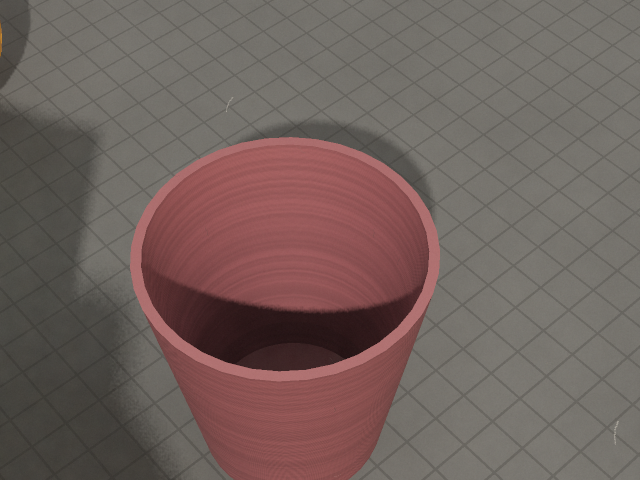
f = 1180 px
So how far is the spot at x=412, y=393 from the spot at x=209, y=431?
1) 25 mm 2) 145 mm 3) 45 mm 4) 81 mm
4
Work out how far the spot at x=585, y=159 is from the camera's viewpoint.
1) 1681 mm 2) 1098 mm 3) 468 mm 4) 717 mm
3
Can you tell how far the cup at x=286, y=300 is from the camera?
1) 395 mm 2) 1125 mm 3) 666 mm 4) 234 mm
1
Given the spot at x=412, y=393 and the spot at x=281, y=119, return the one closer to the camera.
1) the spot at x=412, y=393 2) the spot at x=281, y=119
1
